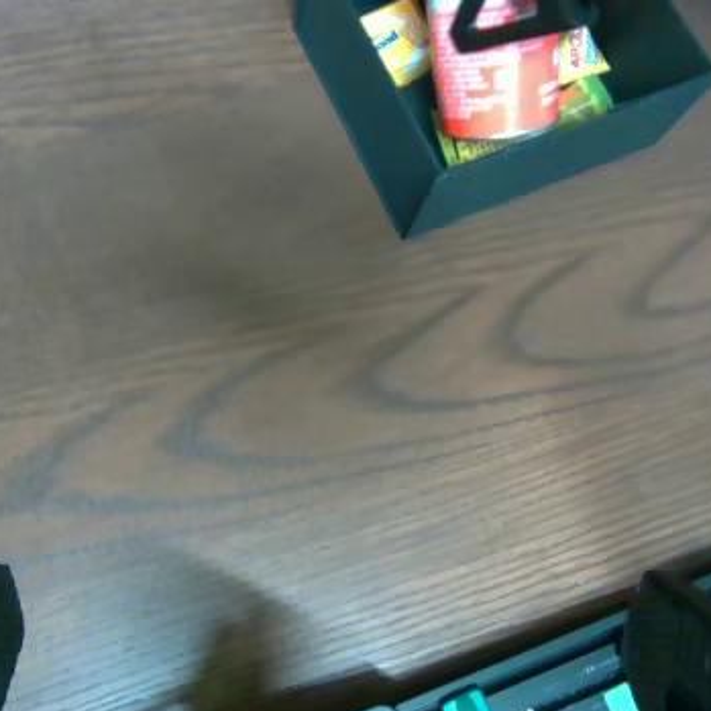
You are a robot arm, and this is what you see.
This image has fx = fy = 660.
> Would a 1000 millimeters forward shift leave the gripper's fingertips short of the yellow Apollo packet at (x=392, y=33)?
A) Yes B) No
B
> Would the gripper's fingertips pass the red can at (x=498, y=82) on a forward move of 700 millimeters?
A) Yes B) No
A
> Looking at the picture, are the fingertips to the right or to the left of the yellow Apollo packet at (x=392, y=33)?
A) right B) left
B
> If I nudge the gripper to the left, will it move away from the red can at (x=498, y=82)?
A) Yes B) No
A
